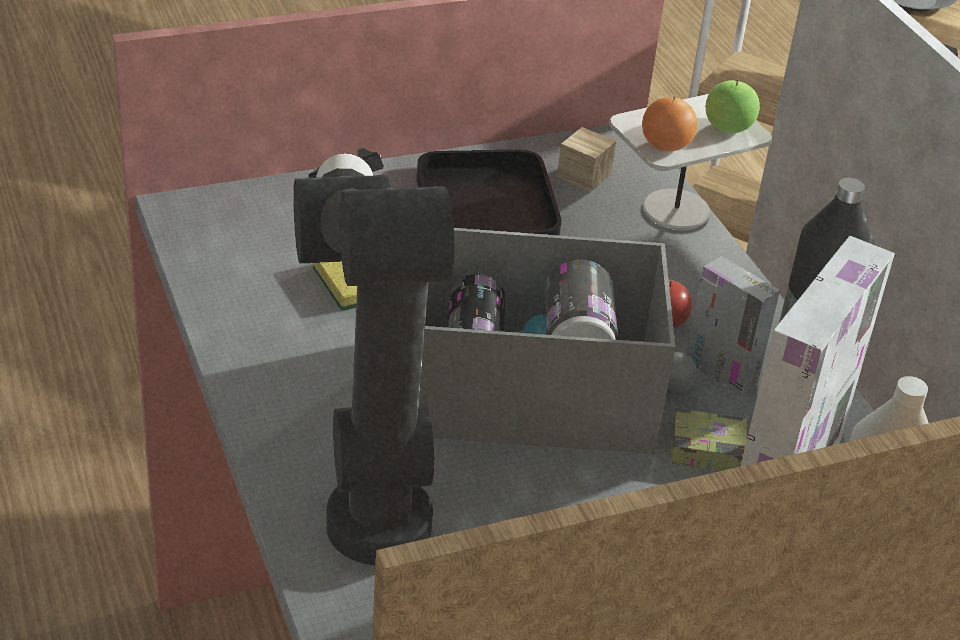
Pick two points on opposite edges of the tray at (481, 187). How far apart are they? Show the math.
Physical span ≈ 19.7 cm
Endpoints: (417, 183), (553, 193)
Span in pixels = √((553 − 417)² + (193 − 183)²) = 136 px
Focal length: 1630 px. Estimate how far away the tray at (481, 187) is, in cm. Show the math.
Depth = focal length × physical span / span in pixels = 1630 × 19.7 / 136 = 236.1 cm
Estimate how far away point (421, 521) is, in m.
1.814
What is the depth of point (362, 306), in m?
1.601
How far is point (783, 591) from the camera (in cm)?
149.0
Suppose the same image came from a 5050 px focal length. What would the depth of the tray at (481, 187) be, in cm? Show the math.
Depth = focal length × physical span / span in pixels = 5050 × 19.7 / 136 = 731.5 cm
